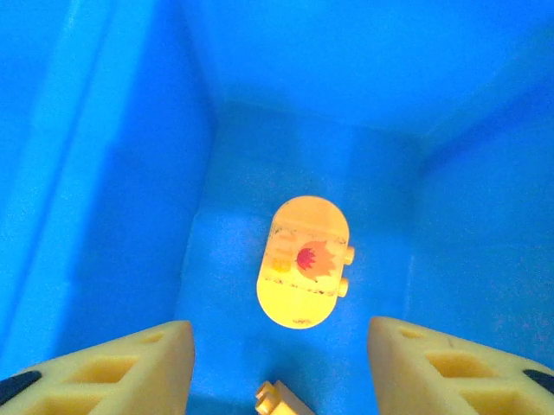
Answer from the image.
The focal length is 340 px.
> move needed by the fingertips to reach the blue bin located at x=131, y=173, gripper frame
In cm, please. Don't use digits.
Five centimetres to the left, then four centimetres up, then three centimetres forward.
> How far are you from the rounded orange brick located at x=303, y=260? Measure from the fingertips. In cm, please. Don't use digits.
Seven centimetres.
